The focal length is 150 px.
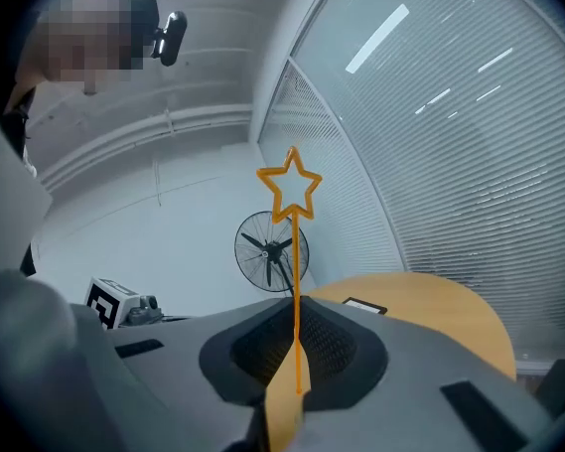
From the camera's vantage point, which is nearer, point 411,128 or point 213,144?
point 411,128

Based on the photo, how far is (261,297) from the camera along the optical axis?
1.612 m

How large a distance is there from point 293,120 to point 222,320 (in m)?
1.346

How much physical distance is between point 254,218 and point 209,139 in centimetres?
145.6

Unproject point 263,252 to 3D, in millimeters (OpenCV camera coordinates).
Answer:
(-173, 244, 1356)

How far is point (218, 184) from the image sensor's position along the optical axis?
176.2cm

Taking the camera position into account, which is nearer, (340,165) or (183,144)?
(340,165)

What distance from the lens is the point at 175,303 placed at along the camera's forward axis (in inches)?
53.37

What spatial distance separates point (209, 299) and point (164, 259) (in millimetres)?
654

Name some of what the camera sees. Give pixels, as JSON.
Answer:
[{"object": "stick", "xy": [296, 267]}]

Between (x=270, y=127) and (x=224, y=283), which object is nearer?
(x=270, y=127)

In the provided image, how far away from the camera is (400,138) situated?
1.570ft

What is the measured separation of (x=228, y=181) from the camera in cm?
179.7

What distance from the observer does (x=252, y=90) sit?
55.19 inches

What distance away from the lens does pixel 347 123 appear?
687 millimetres

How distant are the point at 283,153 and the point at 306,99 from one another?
55.9 centimetres

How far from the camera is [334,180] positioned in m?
0.928

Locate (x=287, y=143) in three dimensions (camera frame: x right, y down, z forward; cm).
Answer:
(3.5, -74.4, 125.1)
